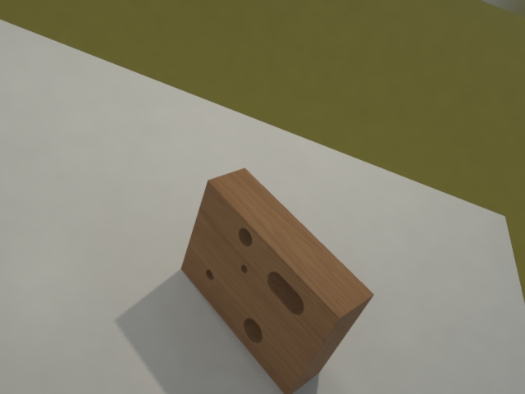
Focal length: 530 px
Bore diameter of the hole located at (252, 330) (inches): 1
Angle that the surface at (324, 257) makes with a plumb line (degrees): 90
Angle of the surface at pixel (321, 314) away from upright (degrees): 0
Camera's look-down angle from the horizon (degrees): 39
